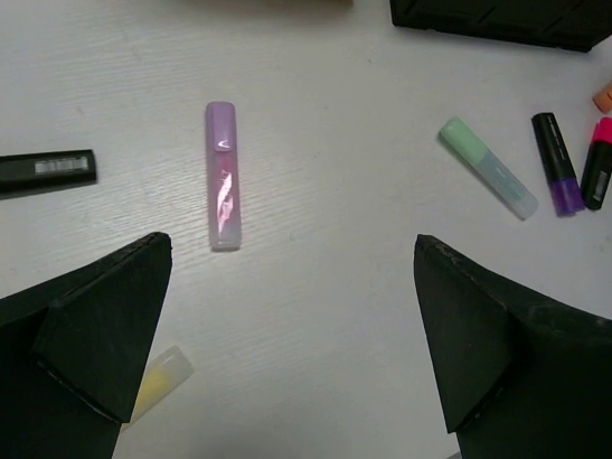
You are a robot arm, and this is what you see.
Width-wise, the lilac highlighter located at <223, 177> comes in at 2.4 cm.
The true length of the lilac highlighter located at <223, 177>, not its pixel size, is 11.8 cm.
Seen from the camera, of the yellow-and-black marker located at <27, 174> and the mint highlighter located at <488, 169> the further one is the mint highlighter.
Of the purple-and-black marker located at <557, 161> and the lilac highlighter located at <223, 177>, the one nearer the lens is the lilac highlighter.
From the camera's viewpoint, the closer of the pink-and-black marker located at <600, 159> and the pale yellow marker located at <163, 375> is the pale yellow marker.
